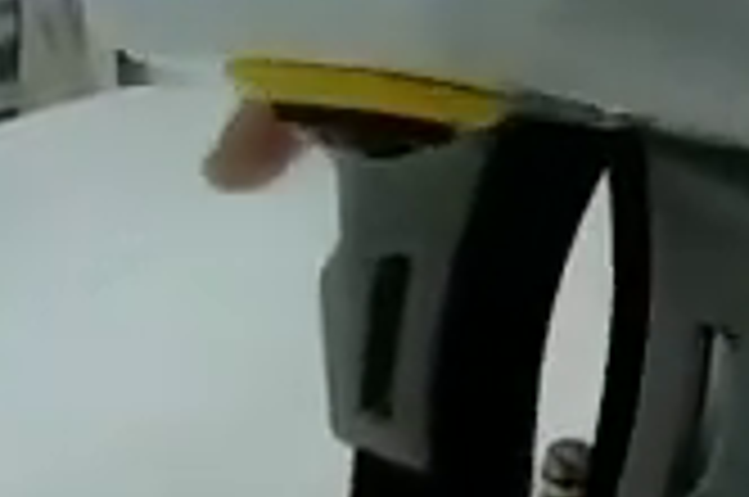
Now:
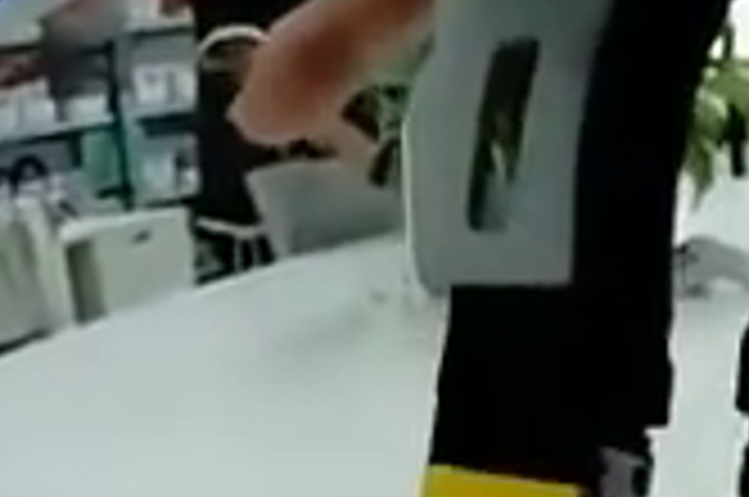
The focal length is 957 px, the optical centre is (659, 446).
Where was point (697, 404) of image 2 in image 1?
hidden
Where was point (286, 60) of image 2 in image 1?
moved
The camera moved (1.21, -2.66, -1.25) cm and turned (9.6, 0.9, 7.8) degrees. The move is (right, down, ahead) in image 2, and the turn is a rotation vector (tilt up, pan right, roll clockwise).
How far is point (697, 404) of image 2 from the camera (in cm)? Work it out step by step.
In image 1: hidden, so can't triangulate
Estimated depth: about 62.3 cm
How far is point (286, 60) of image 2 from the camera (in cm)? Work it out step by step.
In image 1: it moved, so can't triangulate
Estimated depth: about 14.1 cm
